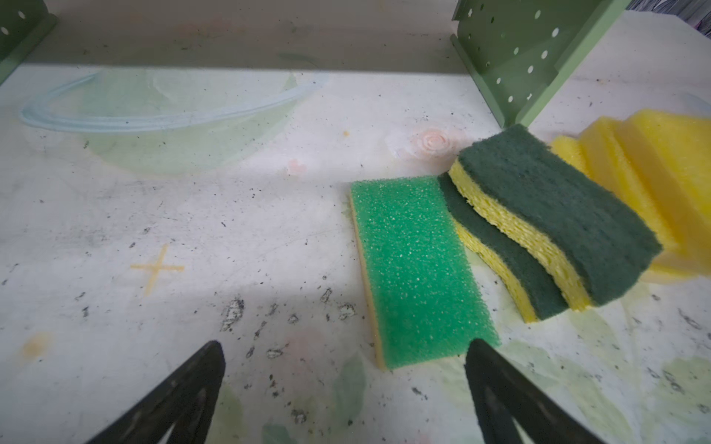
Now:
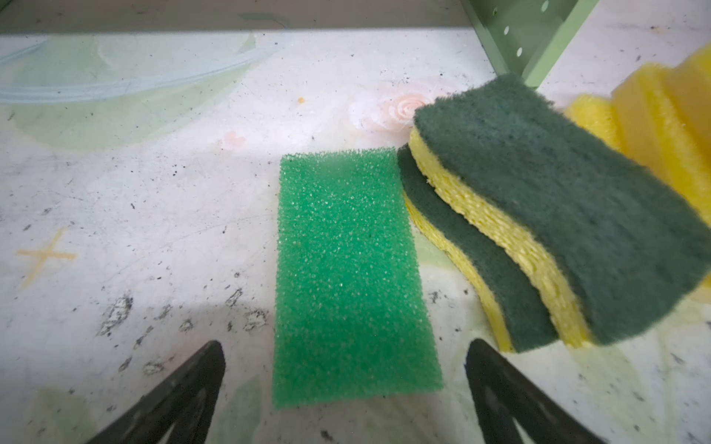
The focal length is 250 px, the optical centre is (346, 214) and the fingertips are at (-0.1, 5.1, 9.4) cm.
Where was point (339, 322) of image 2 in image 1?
[422, 305]
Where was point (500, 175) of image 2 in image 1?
[526, 198]
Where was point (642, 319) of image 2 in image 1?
[621, 287]
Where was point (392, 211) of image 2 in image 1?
[443, 224]
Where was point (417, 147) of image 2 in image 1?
[459, 177]
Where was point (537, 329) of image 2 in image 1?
[553, 303]
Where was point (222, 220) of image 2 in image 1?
[303, 234]
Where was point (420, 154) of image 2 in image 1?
[461, 181]
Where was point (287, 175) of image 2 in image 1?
[361, 197]
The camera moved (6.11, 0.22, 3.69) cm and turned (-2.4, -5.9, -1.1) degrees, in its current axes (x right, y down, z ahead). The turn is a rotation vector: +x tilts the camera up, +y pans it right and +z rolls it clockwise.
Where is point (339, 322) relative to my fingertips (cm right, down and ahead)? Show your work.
Match in image 1: (422, 305)
Lens distortion: small
Corrected for the turn = (422, 305) rotated by (2.4, 5.9, 1.1) degrees = (448, 298)
Shift in x = 448 − 339 = 109 px
Pixels from centre = 448 − 346 = 102 px
Depth = (focal length × move right − pixels from centre × move ahead) ÷ shift = (250 × 6.11 − 102 × 3.69) ÷ 109 = (1527.5 − 376.38) ÷ 109 = 1151.12 ÷ 109 = 10.6 cm
Right of the camera ≈ -0.3 cm
Down from the camera ≈ 4.3 cm
Offset = (right, down, depth) − fingertips = (-0.3, 4.3, 10.6) − (-0.1, 5.1, 9.4) = (-0.2, -0.8, 1.2) cm
Between the fingers? maybe
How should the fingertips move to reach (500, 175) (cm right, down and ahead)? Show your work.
Match in image 1: (526, 198)
Lens distortion: small
Corrected for the turn = (526, 198) rotated by (2.4, 5.9, 1.1) degrees = (570, 190)
Shift in x = 570 − 500 = 70 px
Pixels from centre = 570 − 346 = 224 px
Depth = (focal length × move right − pixels from centre × move ahead) ÷ shift = (250 × 6.11 − 224 × 3.69) ÷ 70 = (1527.5 − 826.56) ÷ 70 = 700.94 ÷ 70 = 10.0 cm
Right of the camera = (x − centre x) × depth ÷ focal length = (500 − 346) × 10.0 ÷ 250 = 6.2 cm
Down from the camera = (y − centre y) × depth ÷ focal length = (175 − 214) × 10.0 ÷ 250 = -1.6 cm
Offset = (right, down, depth) − fingertips = (6.2, -1.6, 10.0) − (-0.1, 5.1, 9.4) = (6.3, -6.7, 0.6) cm
Between the fingers? no
